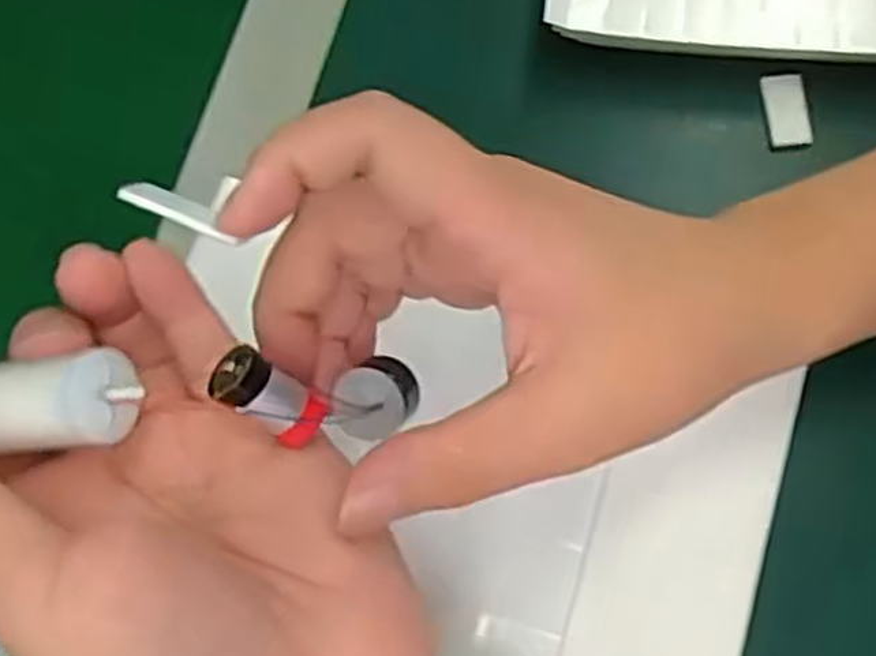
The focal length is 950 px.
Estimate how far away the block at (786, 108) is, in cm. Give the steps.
Edge pixels: (779, 74), (793, 150)
True span ≈ 3.1 cm
Span in the image = √((793 - 779)² + (150 - 74)²) = 77 px
Distance = focal length · true span / span in the image = 950 · 3.1 / 77 = 38.2 cm
